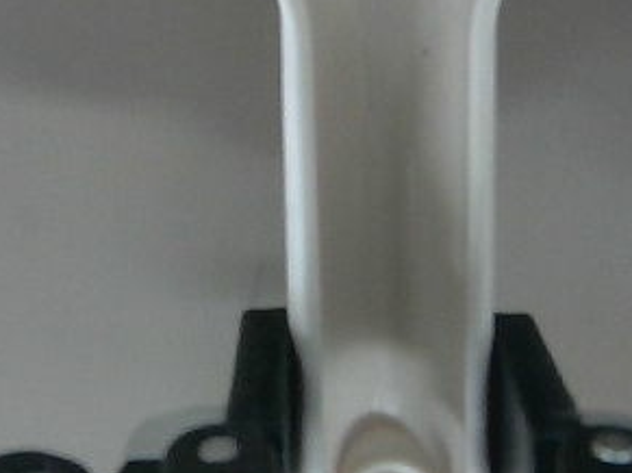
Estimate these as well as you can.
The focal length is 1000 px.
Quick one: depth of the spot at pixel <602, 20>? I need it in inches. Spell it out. eight inches
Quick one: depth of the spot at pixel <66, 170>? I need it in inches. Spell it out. nine inches
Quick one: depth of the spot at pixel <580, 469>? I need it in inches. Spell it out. four inches
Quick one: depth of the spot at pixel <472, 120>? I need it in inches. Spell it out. six inches
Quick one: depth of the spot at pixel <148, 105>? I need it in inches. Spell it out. nine inches
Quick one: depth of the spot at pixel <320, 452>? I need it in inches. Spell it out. six inches
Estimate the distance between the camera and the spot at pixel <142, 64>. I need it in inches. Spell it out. nine inches
